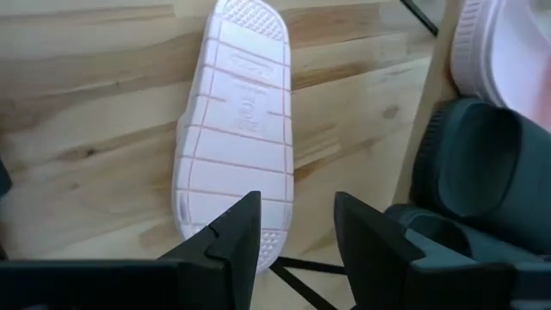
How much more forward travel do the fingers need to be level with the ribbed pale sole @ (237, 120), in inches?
roughly 5.2 inches
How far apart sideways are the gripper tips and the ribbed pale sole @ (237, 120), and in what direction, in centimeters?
left by 4.4 centimeters
